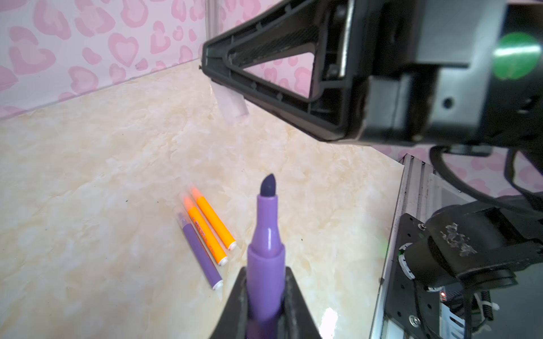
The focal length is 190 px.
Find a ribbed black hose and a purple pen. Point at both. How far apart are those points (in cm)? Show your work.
Ribbed black hose: at (487, 314), depth ≈ 29.4 cm
Purple pen: at (268, 306), depth ≈ 6.4 cm
Difference across the image ≈ 38.2 cm
Depth difference = 29.4 − 6.4 = 23.0 cm
Straight-line distance = √(difference across the image² + depth difference²) = √(38.2² + 23.0²) = 44.6 cm
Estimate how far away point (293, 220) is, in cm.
34.3
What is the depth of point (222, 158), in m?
0.40
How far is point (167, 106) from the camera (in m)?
0.47
